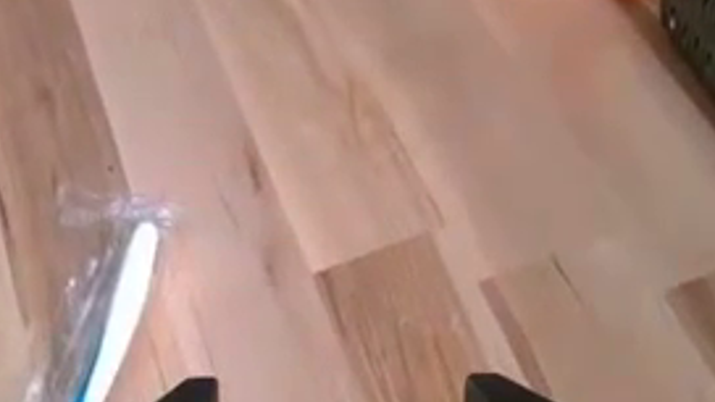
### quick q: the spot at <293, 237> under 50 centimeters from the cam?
Yes

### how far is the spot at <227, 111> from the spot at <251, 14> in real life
My estimate is 45 millimeters.

